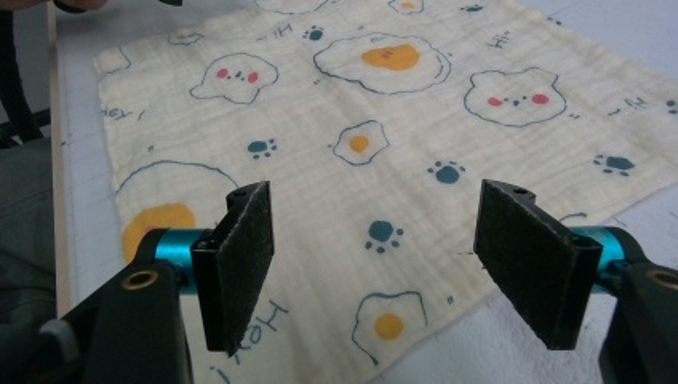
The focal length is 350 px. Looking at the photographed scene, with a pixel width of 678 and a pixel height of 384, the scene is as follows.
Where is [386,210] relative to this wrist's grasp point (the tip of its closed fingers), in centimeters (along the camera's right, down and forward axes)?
(1.3, 0.2, 4.6)

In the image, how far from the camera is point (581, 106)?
18.8 cm

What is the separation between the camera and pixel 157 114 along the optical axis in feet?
0.711

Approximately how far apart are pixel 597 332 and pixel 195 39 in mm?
302

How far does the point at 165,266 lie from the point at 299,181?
108mm

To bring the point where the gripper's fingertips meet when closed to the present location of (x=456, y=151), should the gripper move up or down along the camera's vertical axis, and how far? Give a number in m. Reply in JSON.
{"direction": "up", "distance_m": 0.027}

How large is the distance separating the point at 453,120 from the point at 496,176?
43mm

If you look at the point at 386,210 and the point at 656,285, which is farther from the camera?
the point at 386,210

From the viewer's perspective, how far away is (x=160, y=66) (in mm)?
251

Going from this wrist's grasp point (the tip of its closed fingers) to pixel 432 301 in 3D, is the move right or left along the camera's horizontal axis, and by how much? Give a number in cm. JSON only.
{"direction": "right", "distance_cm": 2.7}

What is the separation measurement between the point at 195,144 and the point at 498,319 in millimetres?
172

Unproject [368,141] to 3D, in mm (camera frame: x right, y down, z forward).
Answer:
(16, -27, 185)

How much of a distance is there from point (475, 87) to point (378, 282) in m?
0.136

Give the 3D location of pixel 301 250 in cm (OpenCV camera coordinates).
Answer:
(-1.6, 2.5, 15.0)

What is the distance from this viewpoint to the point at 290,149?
18.7cm

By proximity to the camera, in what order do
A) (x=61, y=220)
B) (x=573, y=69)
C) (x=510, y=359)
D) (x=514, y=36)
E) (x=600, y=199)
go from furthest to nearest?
1. (x=514, y=36)
2. (x=573, y=69)
3. (x=61, y=220)
4. (x=600, y=199)
5. (x=510, y=359)

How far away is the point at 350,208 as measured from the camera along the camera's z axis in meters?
0.160

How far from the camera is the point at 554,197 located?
0.155m

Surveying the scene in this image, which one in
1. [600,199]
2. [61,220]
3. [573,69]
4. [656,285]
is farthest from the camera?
[573,69]

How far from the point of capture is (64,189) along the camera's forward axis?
0.185 m

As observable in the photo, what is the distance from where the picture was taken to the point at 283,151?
0.187 meters

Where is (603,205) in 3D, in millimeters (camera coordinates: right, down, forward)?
(115, 6, 150)

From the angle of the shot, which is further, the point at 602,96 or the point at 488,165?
the point at 602,96

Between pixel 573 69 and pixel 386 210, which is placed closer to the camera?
pixel 386 210

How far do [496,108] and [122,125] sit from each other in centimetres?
22.2

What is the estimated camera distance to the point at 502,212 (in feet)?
0.289

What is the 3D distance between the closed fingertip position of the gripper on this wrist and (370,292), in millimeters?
40
